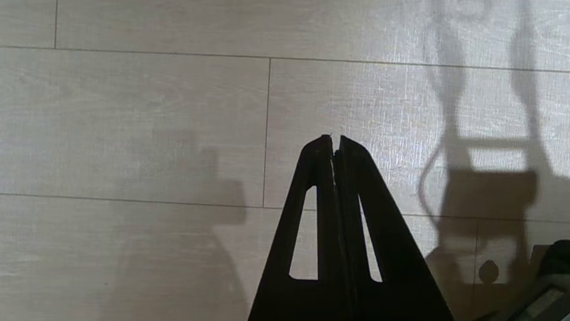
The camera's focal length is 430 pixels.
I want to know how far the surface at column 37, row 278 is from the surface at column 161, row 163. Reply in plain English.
Looks like 9.2 in.
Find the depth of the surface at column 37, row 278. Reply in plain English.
23.2 in from the camera.
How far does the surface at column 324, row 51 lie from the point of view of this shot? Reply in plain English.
Somewhere near 22.3 in.
